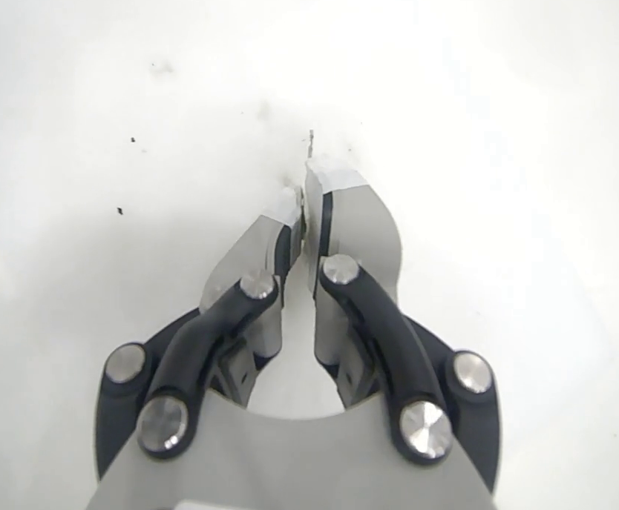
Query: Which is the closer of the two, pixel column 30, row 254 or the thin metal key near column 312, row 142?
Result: pixel column 30, row 254
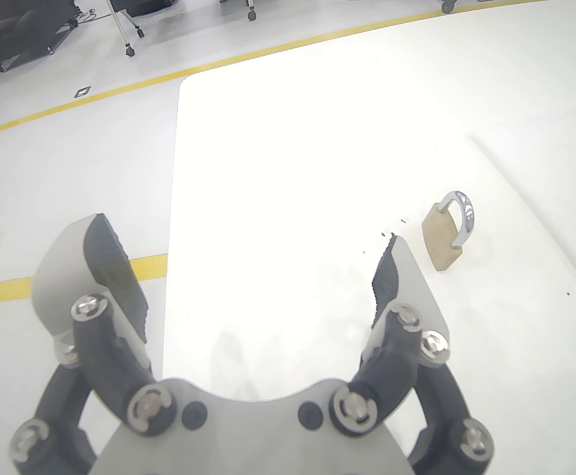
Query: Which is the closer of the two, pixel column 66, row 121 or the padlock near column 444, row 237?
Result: padlock near column 444, row 237
